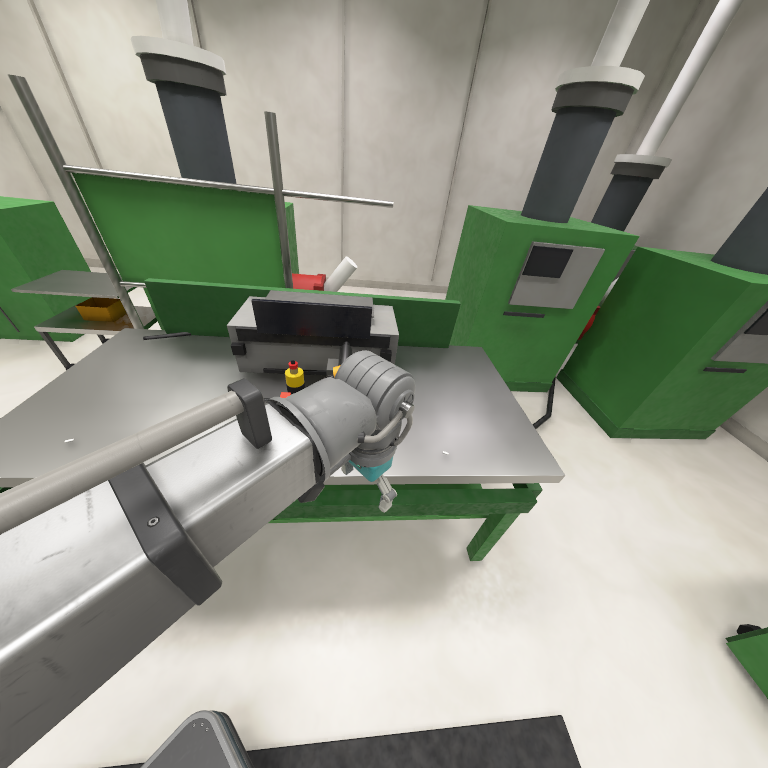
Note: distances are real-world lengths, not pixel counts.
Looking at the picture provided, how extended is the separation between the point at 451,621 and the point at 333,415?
161.2 centimetres

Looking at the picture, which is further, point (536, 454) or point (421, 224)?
point (421, 224)

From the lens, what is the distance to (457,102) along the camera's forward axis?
3.377 metres

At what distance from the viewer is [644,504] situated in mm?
1950

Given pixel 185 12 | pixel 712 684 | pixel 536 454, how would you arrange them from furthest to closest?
pixel 185 12 > pixel 712 684 > pixel 536 454

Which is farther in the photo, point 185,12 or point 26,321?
point 26,321

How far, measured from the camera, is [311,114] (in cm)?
335.3

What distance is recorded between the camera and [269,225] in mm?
1553

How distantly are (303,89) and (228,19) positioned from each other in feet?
2.735

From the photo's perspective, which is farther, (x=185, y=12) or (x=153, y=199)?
(x=185, y=12)

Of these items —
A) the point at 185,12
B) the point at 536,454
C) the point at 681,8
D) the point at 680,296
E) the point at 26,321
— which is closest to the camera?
the point at 536,454

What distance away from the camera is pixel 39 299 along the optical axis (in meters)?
2.460

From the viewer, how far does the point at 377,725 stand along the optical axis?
1.068 metres

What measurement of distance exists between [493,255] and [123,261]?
234.5cm

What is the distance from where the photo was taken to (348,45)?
9.965 ft

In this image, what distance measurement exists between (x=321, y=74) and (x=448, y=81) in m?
1.462

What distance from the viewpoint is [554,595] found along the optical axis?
146.4 cm

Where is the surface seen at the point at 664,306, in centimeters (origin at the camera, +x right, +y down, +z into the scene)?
(206.3, -57.0, 205.7)

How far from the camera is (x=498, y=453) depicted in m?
1.075

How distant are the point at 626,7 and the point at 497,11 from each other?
7.573 ft

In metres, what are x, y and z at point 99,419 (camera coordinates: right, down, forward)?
(-1.028, 0.128, 1.010)

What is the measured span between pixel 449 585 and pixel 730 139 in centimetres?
476.0

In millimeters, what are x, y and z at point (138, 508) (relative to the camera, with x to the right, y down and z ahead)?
(-127, 64, 145)
